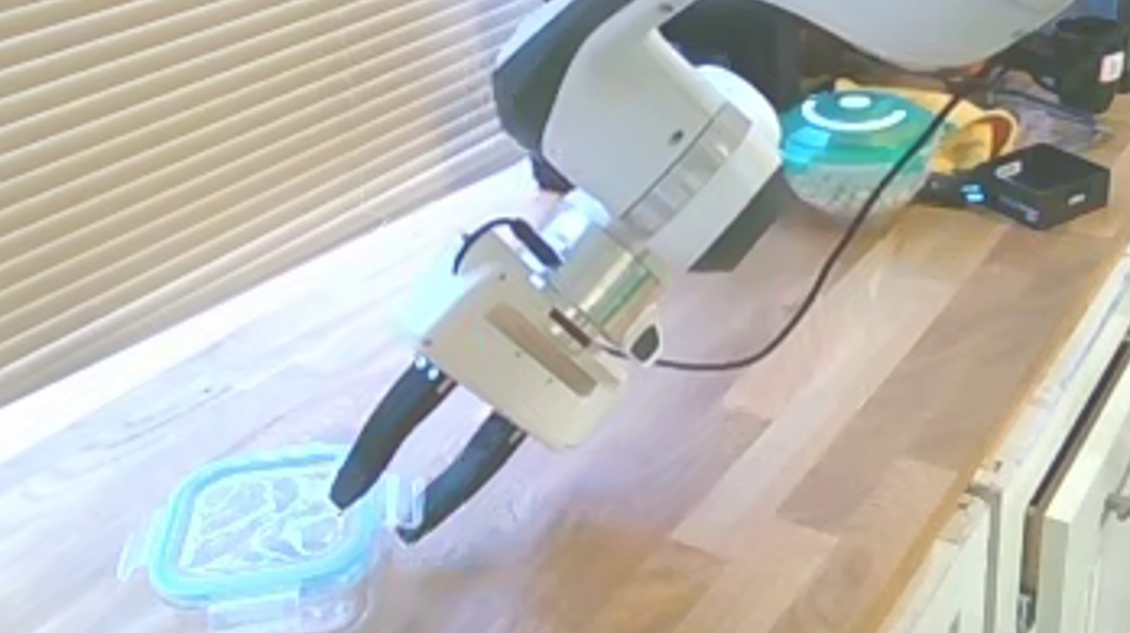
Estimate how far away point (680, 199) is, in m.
0.697
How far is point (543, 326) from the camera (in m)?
0.789
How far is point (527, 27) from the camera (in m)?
0.694
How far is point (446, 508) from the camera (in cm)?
81.9
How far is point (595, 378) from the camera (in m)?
0.856
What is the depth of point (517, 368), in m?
0.787
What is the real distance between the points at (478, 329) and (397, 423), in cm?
7.4
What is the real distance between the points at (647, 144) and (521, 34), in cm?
9.1
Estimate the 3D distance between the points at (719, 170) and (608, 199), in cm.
6.4
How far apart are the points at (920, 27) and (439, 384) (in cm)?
36.6
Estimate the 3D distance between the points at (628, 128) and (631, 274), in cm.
12.5
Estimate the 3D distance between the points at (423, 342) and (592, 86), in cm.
17.4
